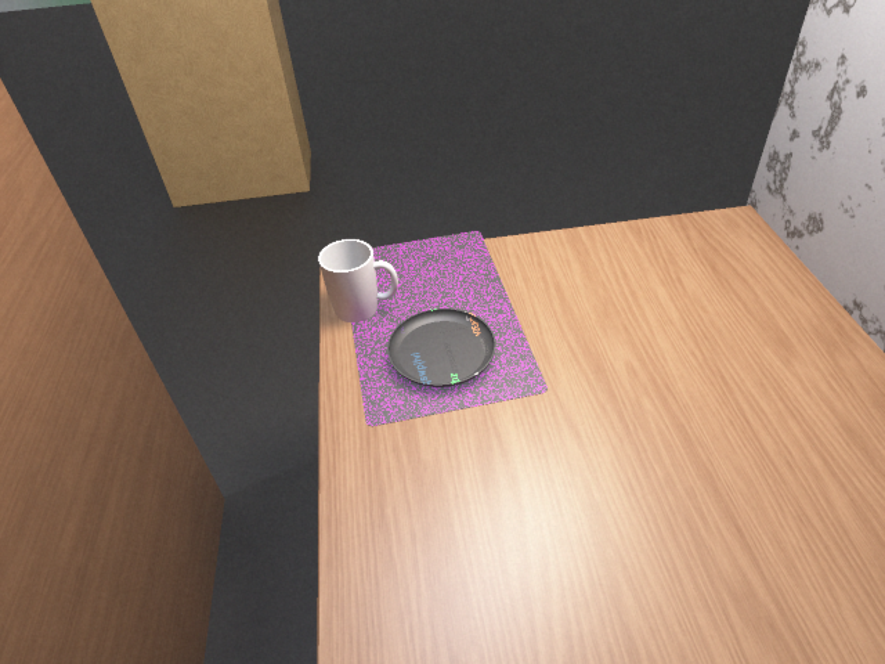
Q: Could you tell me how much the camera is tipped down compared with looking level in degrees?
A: 43
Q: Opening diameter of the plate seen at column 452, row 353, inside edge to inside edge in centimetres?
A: 14.3
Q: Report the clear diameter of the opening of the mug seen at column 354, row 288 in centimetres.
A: 7.0
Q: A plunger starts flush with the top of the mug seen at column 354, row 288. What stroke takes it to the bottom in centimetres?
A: 9.5
